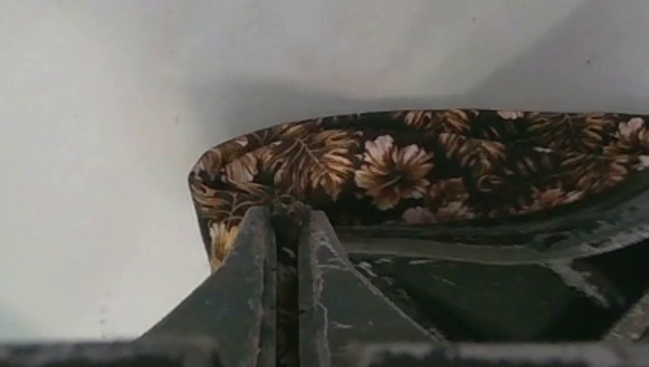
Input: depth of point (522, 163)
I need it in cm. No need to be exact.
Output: 21
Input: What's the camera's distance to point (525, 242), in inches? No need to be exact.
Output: 7
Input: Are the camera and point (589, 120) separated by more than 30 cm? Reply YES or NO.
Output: NO
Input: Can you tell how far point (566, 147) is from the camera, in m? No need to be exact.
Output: 0.21
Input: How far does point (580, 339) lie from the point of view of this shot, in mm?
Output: 158
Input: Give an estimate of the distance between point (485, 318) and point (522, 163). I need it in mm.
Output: 59
